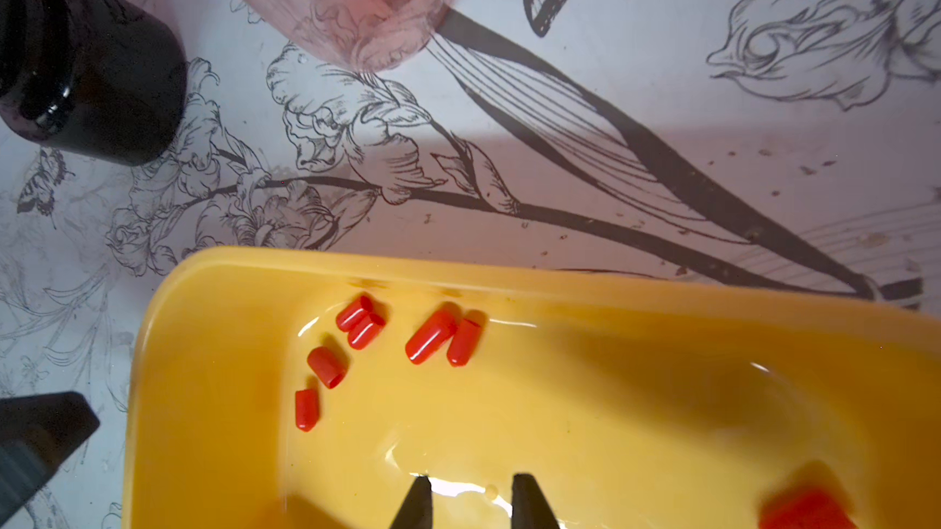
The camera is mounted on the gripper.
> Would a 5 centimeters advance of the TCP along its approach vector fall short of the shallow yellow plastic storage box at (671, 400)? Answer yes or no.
No.
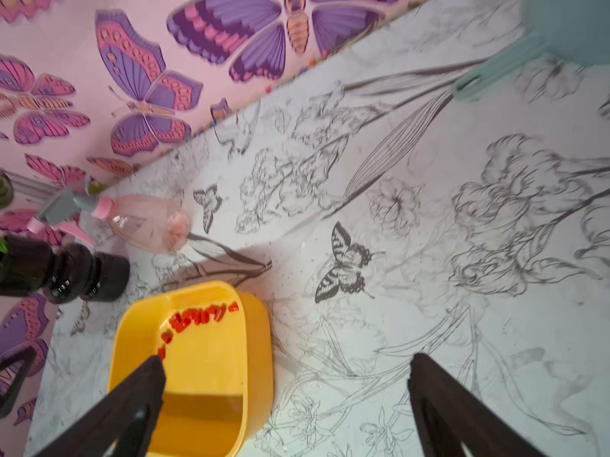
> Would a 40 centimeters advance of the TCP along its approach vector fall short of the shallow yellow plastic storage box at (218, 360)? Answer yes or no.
No.
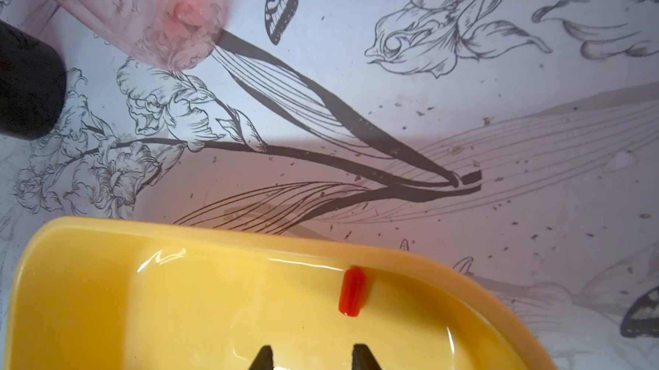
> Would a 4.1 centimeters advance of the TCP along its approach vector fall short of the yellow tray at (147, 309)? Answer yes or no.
Yes.
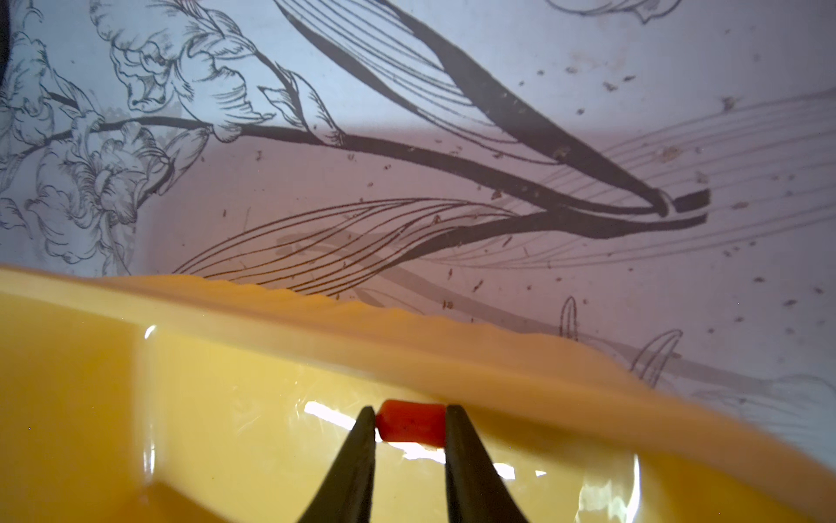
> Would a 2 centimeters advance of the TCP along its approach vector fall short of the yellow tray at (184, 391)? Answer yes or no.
Yes.
